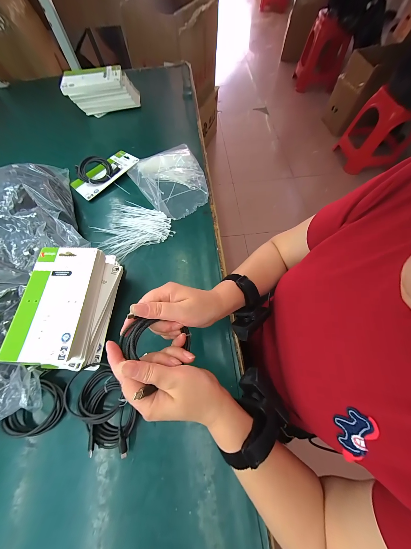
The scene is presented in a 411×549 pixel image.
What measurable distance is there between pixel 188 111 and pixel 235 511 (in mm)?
955

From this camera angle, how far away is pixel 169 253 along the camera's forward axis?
42.5cm

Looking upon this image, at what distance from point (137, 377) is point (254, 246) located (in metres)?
1.295

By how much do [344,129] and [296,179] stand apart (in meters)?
0.827

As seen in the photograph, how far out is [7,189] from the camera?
1.180ft

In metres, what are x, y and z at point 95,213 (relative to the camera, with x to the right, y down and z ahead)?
(-0.278, -0.155, 0.470)

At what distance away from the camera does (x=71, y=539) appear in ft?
0.863

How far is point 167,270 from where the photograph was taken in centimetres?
41.1

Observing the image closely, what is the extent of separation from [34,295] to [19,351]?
0.264ft

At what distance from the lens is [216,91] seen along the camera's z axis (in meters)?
1.478

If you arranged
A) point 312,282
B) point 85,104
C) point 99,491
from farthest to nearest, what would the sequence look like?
point 85,104, point 99,491, point 312,282

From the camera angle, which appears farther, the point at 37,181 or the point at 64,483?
the point at 37,181

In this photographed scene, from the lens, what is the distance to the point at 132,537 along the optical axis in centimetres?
26.4

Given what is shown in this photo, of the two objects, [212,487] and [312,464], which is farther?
[312,464]

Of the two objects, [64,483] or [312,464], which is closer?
[64,483]

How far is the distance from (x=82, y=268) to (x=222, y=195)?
146.7cm

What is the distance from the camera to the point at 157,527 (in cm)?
26.6

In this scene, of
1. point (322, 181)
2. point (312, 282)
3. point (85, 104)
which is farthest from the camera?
point (322, 181)

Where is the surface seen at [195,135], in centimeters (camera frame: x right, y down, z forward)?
(-3.8, -49.3, 66.2)

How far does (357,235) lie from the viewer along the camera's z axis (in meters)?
0.211

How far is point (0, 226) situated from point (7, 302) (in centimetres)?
15.5

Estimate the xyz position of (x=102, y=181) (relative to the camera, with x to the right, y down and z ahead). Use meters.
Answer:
(-0.270, -0.245, 0.487)

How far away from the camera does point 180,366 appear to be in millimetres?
216
